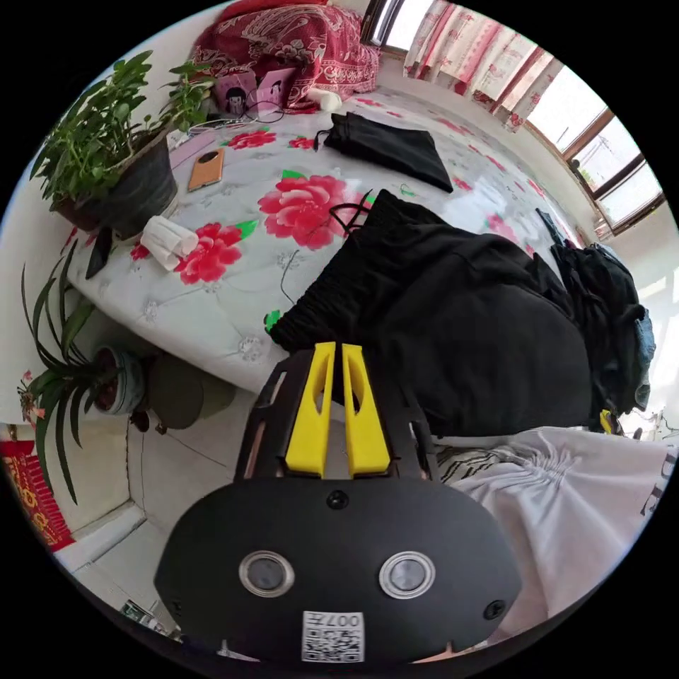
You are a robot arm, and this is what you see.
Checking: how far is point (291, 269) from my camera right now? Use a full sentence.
The distance from the camera to point (291, 269) is 12.2 in.
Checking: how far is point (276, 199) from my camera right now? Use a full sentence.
The distance from the camera to point (276, 199) is 13.2 in.
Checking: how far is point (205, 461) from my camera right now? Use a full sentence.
The distance from the camera to point (205, 461) is 38.0 in.
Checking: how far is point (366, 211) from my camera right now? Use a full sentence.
The distance from the camera to point (366, 211) is 14.2 in.
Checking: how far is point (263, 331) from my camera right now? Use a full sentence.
The distance from the camera to point (263, 331) is 11.0 in.
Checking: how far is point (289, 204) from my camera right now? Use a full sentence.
The distance from the camera to point (289, 204) is 13.3 in.
